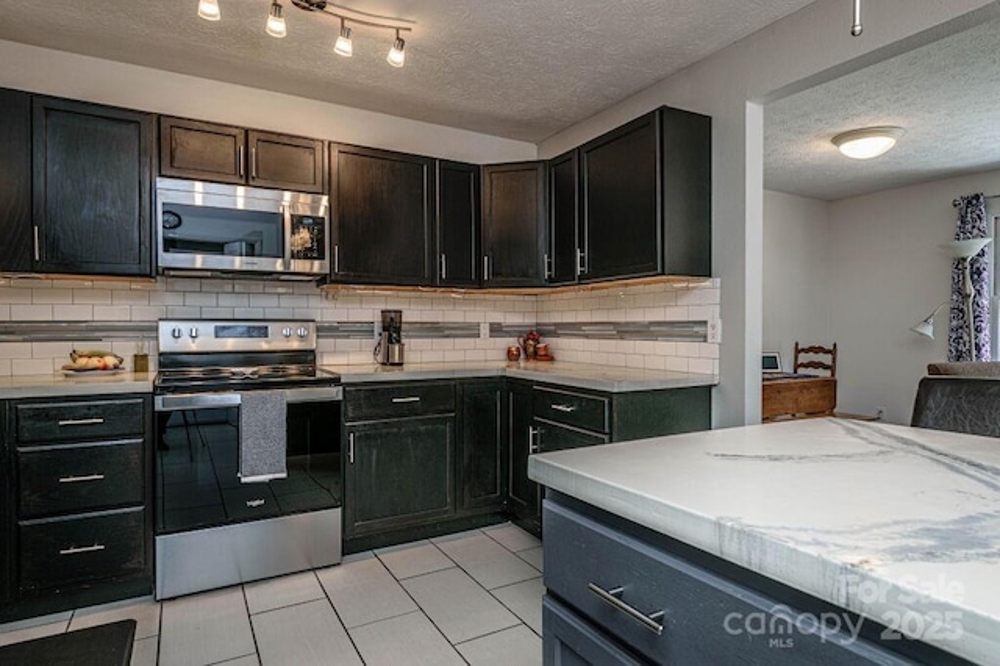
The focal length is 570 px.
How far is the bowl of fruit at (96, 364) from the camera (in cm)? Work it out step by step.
Edge pixels: (62, 366), (124, 363)
Physical size ≈ 29.9 cm
Size in the image = √((124 - 62)² + (366 - 363)²) = 62 px
Distance from the camera = focal length · physical size / size in the image = 570 · 29.9 / 62 = 274.9 cm
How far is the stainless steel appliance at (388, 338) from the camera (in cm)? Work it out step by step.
Edge pixels: (389, 309), (389, 366)
Physical size ≈ 34.0 cm
Size in the image = 366 - 309 = 57 px
Distance from the camera = focal length · physical size / size in the image = 570 · 34.0 / 57 = 340.0 cm
